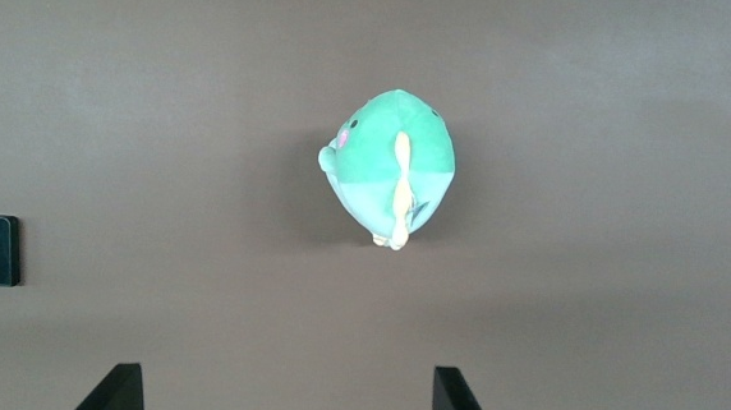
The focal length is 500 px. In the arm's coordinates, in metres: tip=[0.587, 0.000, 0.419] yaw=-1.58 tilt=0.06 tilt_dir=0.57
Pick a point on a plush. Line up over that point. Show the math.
Plush: at (389, 164)
Where the gripper would land: (324, 225)
Gap right in the image ≈ 0.058 m
Gap up in the image ≈ 0.071 m
Image right, in the arm's axes = (cos(yaw), sin(yaw)) = (cos(-1.58), sin(-1.58)) = (-0.009, -1.000)
Image up, in the arm's axes = (-sin(yaw), cos(yaw)) = (1.000, -0.009)
Move = gap right × image right + gap up × image up = 0.058 × (-0.009, -1.000) + 0.071 × (1.000, -0.009) = (0.070, -0.059) m
New position = tip + move = (0.587, 0.000) + (0.070, -0.059) = (0.657, -0.059) m
Distance to move = √(0.070² + (-0.059)²) = 0.092 m
Lined up already (within 0.02 m)? 0.092 ≥ 0.02, so no
